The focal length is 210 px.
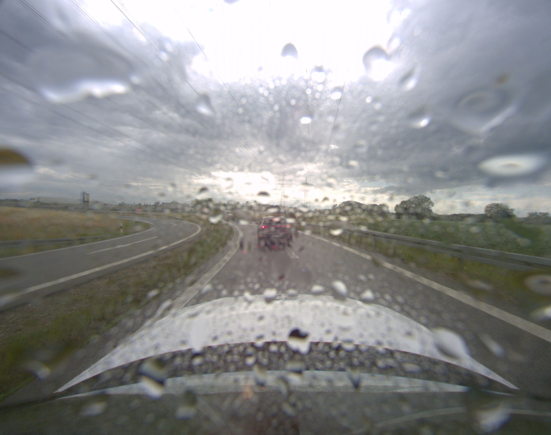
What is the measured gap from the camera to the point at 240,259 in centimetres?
740

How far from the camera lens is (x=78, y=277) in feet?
16.3

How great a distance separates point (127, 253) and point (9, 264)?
3.18m

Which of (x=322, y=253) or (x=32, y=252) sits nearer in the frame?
(x=322, y=253)

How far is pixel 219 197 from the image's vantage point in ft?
116

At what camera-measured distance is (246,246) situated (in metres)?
10.4

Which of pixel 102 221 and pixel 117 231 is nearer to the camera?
pixel 117 231

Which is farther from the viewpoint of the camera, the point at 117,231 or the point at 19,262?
the point at 117,231

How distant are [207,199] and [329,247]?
29433 mm

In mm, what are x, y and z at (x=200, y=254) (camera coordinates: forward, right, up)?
(8066, -3100, -1460)

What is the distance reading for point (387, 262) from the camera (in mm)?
6404

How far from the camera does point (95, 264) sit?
20.6 ft

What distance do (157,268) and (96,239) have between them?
11.7 meters

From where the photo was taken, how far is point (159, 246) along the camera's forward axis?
10.4 meters

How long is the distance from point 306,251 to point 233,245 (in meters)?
4.29

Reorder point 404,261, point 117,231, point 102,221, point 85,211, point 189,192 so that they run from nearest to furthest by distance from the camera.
point 404,261
point 117,231
point 102,221
point 189,192
point 85,211

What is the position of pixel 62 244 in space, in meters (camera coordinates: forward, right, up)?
(11.42, -12.03, -1.53)

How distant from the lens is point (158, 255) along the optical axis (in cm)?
761

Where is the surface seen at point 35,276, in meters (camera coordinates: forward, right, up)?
(5.14, -6.08, -1.49)

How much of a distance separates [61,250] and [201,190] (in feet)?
83.7

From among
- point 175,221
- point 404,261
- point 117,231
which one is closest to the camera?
point 404,261

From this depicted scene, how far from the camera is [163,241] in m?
12.7

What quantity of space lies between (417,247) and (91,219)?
3622 centimetres
